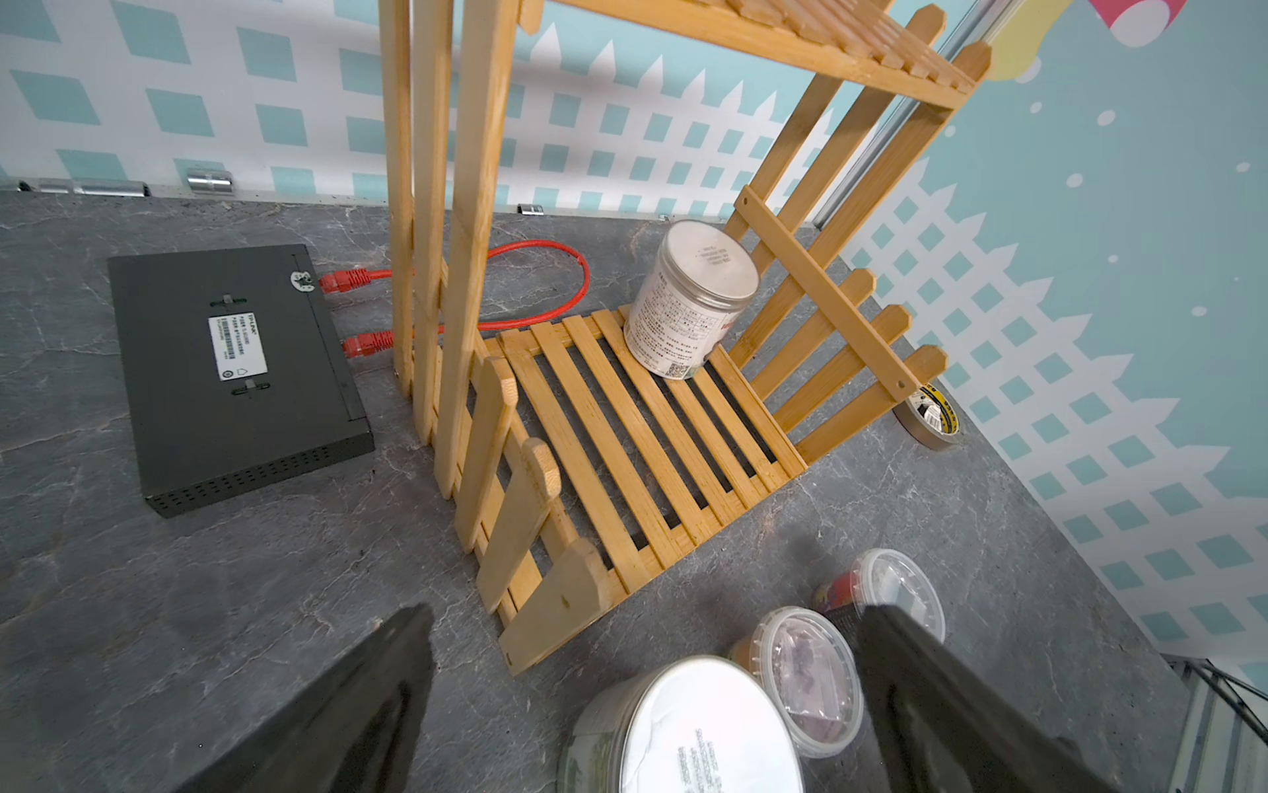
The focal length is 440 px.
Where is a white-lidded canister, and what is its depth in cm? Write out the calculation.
Pixel: (702, 282)
Edge pixels: (644, 280), (732, 324)
Apparent size = sqrt((732 - 644)**2 + (324 - 280)**2) = 98 px
Real size ~ 7.8 cm
Depth = focal length * real size / apparent size = 440 * 7.8 / 98 = 35.0 cm
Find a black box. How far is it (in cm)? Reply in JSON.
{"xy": [244, 403], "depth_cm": 25.1}
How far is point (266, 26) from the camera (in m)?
0.313
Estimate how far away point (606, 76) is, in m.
0.453
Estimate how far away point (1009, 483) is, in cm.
56.4
